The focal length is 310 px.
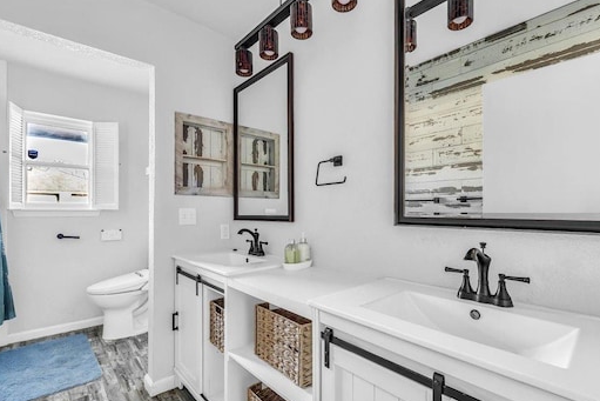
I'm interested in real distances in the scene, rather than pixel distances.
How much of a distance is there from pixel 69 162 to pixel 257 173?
2.26 m

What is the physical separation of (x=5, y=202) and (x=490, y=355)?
3653mm

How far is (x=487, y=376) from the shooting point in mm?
621

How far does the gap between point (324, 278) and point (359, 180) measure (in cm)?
51

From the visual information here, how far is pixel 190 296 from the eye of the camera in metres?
1.92

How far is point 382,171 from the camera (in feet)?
4.82

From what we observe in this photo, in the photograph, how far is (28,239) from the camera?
2904mm

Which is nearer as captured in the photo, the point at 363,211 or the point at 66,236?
the point at 363,211

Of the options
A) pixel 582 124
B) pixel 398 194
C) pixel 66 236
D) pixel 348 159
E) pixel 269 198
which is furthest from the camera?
pixel 66 236

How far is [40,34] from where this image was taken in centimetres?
178

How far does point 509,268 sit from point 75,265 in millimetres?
3606

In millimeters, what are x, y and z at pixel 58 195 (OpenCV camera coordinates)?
(-2376, -37, 3148)

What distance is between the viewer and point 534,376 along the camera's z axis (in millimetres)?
553

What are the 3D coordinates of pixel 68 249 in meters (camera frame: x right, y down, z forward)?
(-2.25, 0.49, 3.08)

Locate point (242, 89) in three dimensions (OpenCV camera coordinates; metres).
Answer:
(-0.42, -0.82, 2.40)

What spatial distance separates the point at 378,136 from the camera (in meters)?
1.49

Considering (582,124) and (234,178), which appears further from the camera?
(234,178)

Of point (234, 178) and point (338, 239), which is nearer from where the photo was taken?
point (338, 239)

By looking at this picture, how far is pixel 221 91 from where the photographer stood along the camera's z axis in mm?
2445

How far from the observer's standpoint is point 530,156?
1.01m

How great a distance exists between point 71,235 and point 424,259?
3.29 m

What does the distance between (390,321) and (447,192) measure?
2.07ft

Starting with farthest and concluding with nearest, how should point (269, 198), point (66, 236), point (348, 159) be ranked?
1. point (66, 236)
2. point (269, 198)
3. point (348, 159)
